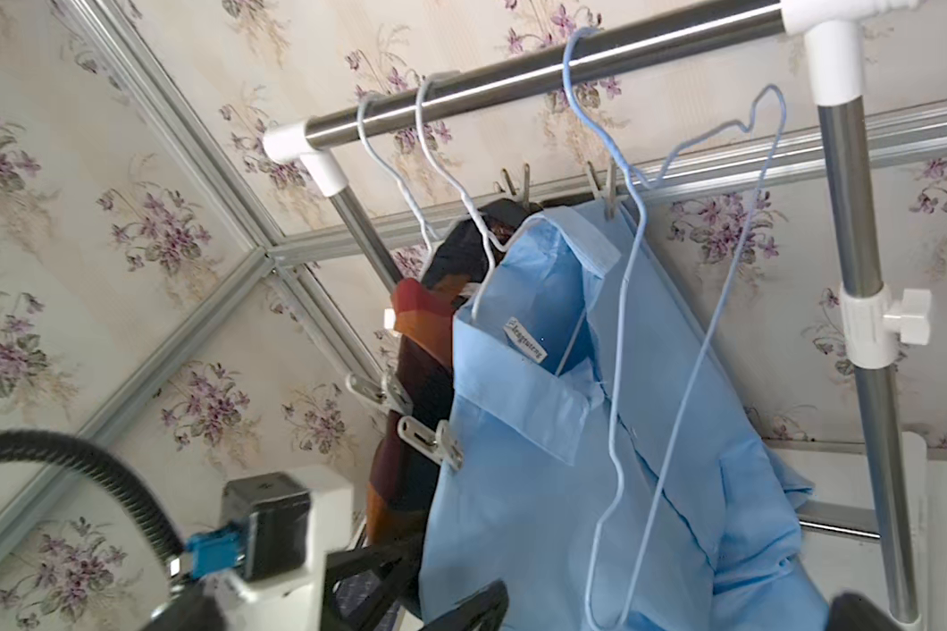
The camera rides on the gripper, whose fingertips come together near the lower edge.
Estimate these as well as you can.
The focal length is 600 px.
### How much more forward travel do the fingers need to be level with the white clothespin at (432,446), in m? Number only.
0.221

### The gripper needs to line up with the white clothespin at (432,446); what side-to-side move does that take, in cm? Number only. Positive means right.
-5.1

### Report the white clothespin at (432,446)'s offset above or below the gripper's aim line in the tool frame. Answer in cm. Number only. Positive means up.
-15.6

